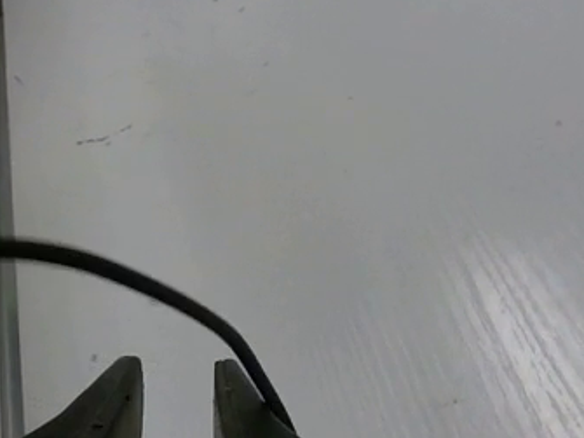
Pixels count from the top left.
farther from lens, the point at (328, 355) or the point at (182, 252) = point at (182, 252)
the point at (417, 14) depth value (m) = 0.33
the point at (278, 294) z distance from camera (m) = 0.28
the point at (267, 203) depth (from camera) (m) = 0.31
